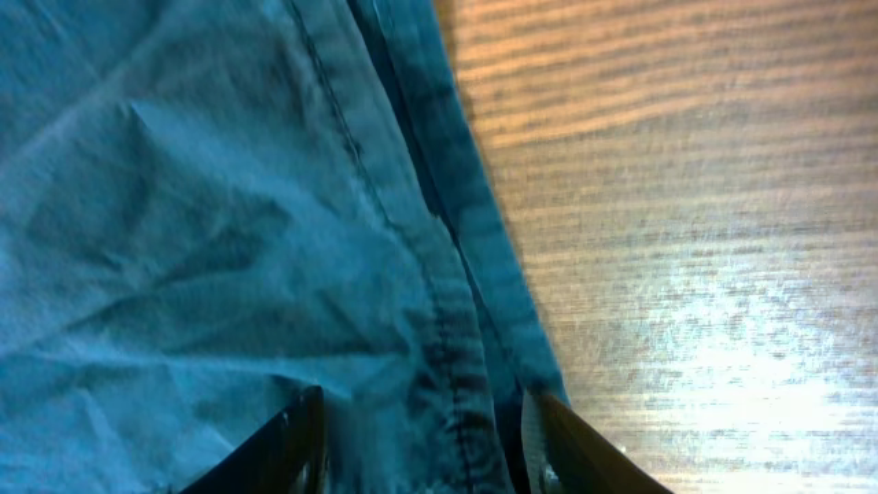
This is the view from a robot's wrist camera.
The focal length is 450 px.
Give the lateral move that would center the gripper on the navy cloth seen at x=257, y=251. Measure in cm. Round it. Around 5 centimeters left.
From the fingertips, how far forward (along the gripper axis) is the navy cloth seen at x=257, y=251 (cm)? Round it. Roughly 4 centimeters ahead of the tips.
